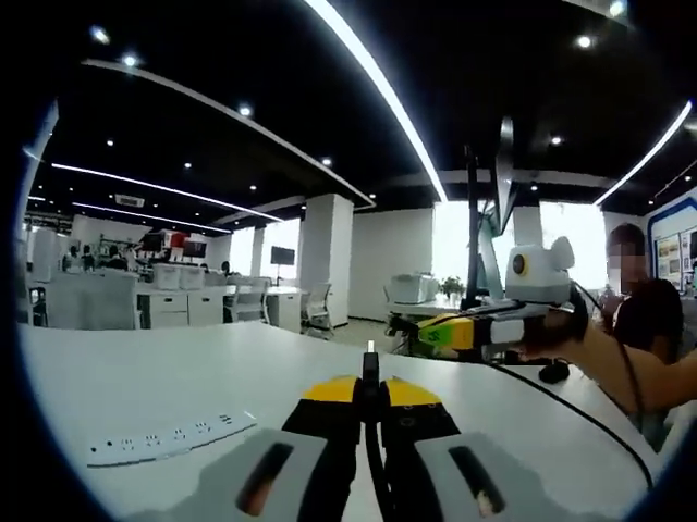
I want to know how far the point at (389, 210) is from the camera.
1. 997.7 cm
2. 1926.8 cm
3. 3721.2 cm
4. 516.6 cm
4

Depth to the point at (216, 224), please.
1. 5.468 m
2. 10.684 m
1

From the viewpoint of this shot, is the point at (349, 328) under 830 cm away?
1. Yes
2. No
1

